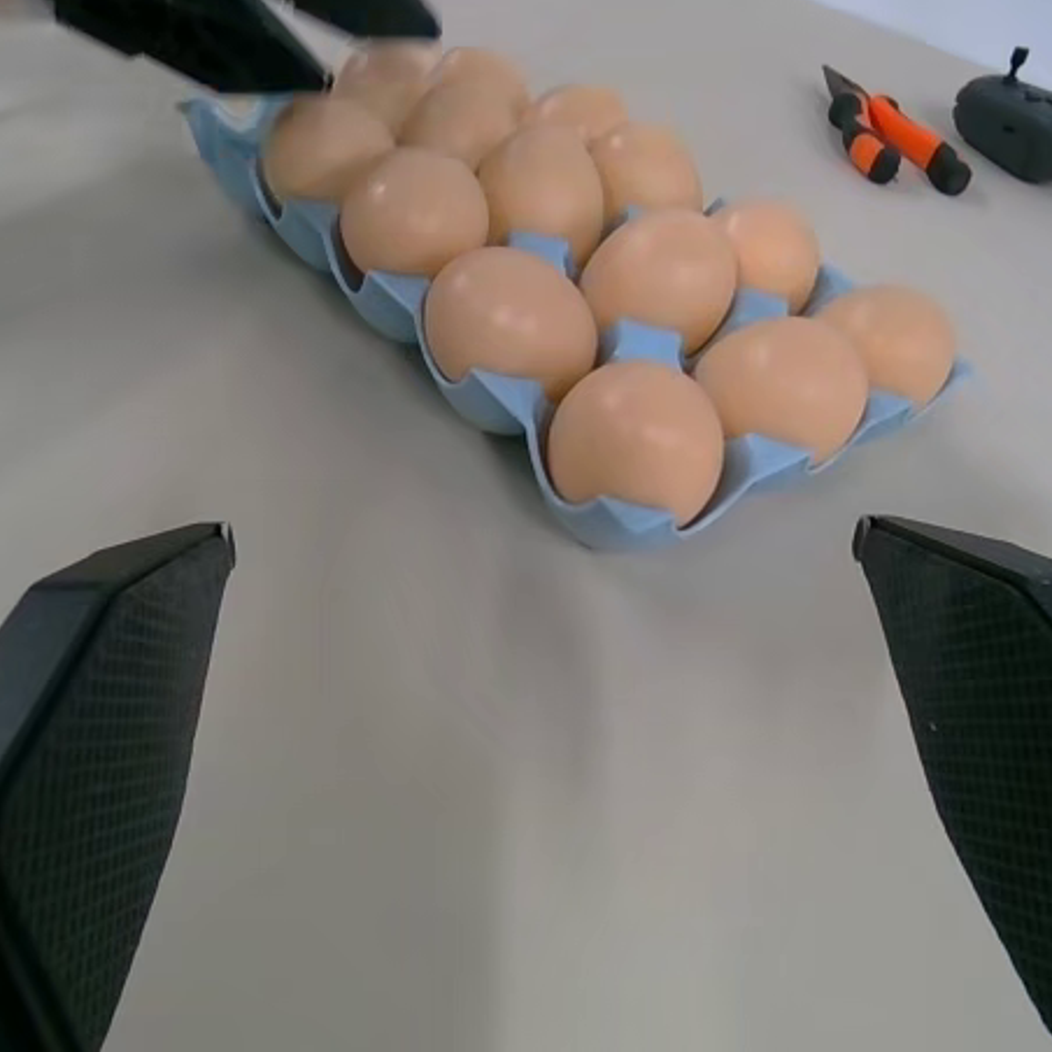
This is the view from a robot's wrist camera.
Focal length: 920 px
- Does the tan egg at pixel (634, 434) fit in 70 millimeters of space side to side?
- Yes.
